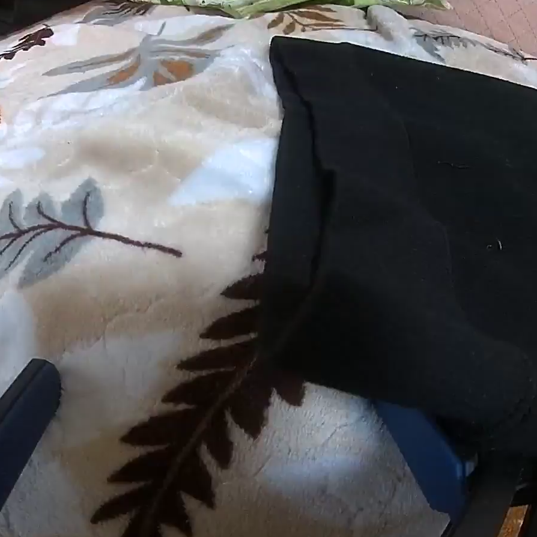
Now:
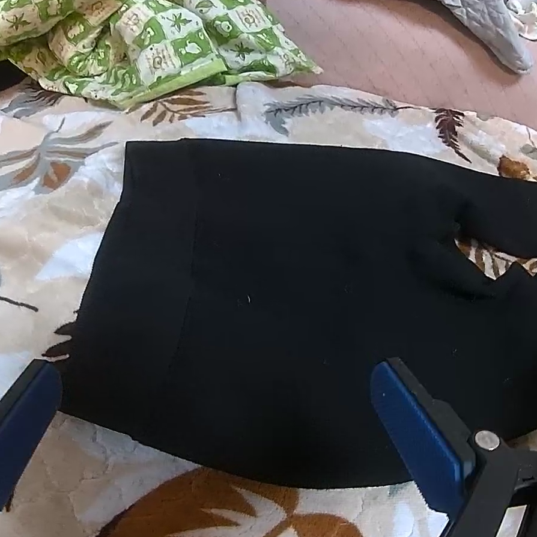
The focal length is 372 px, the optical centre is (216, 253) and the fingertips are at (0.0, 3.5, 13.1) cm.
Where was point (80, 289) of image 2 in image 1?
[258, 220]
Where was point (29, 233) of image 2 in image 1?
[156, 132]
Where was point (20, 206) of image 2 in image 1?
[130, 101]
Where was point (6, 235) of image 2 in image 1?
[112, 135]
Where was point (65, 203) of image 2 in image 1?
[212, 93]
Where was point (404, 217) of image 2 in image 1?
out of view
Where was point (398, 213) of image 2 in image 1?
out of view
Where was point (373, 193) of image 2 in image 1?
out of view
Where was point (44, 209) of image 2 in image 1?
[178, 99]
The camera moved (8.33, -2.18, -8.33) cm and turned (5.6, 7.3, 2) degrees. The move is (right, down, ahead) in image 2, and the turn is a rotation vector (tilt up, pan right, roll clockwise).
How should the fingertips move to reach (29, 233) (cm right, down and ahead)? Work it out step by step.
Same point in image 1: (156, 132)
Lens distortion: too large to triangulate
Depth: about 23.6 cm
Right of the camera: about -13.1 cm
Down from the camera: about -1.4 cm
From the fingertips = (right, down, depth) - fingertips = (-13.1, -1.4, 23.6) - (0.0, 3.5, 13.1) = (-13.1, -4.9, 10.5) cm
Would closing now pinch that exact spot? no
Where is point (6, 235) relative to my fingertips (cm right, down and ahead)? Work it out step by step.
Same point in image 1: (112, 135)
Lens distortion: large, but it mostly cancels out here
With the camera's turn undone = (112, 135) rotated by (-5.6, -7.3, -2) degrees = (59, 174)
Shift in y = 174 - 235 = -61 px
Pixels from centre = 174 - 253 = -79 px
Depth = (focal length * move down - pixels from centre * move ahead) / shift = (372 * (-2.18) - (-79) * (-8.33)) / (-61) = (-810.96 - 658.07) / (-61) = -1469.03 / (-61) = 24.1 cm
Right of the camera: about -15.4 cm
Down from the camera: about -1.4 cm
From the fingertips = (right, down, depth) - fingertips = (-15.4, -1.4, 24.1) - (0.0, 3.5, 13.1) = (-15.4, -4.9, 11.0) cm
Would closing now pinch that exact spot? no
